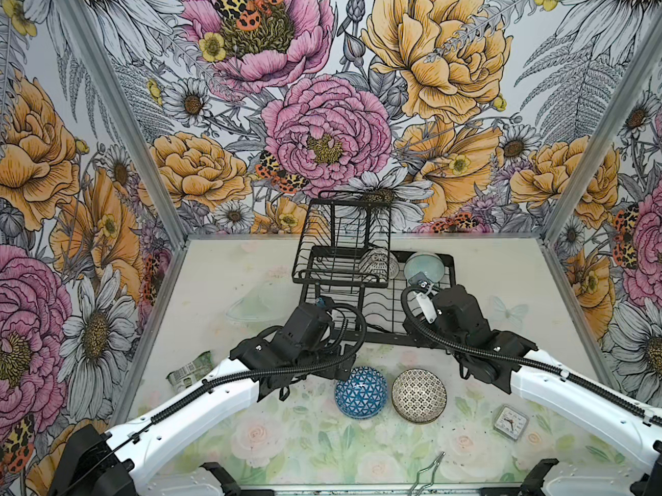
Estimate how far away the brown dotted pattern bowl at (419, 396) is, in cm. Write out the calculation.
Actual size ≈ 12.2 cm
Edges: (391, 396), (447, 396)
Size in pixels = 447 - 391 = 56 px
Focal length ≈ 390 px
Distance = focal length · actual size / size in pixels = 390 · 12.2 / 56 = 85.0 cm
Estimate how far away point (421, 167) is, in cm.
108.9
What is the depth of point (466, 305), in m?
0.592
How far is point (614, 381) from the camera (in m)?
0.979
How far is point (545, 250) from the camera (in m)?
1.243
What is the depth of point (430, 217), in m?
1.231
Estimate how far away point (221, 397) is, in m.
0.501
